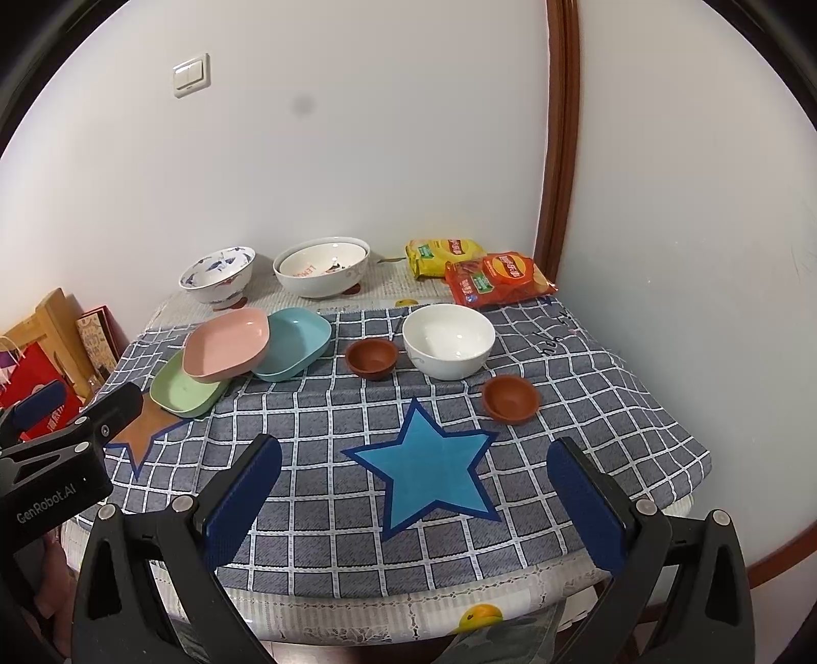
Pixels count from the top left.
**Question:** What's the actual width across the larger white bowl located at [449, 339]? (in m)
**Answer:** 0.117 m.

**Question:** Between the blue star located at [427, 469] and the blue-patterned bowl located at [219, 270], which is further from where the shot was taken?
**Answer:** The blue-patterned bowl.

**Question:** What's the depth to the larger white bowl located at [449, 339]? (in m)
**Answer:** 0.449 m.

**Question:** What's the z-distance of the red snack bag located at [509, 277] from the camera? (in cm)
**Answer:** 53.4 cm.

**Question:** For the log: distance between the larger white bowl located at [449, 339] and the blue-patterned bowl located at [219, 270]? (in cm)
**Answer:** 55.5 cm.

